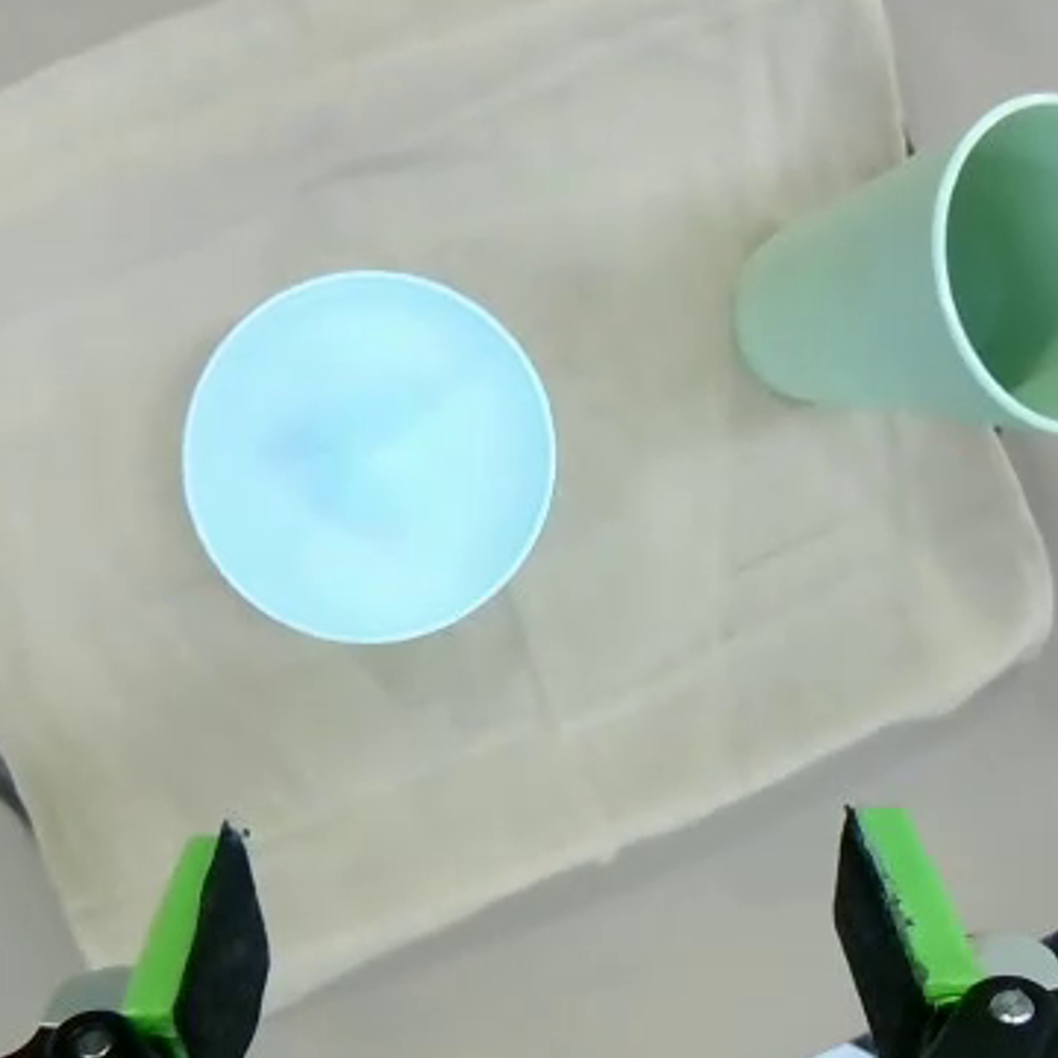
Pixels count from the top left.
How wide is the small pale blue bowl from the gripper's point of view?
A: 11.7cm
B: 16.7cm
A: 11.7cm
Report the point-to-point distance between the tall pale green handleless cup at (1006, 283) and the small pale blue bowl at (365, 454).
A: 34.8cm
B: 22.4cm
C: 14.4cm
B: 22.4cm
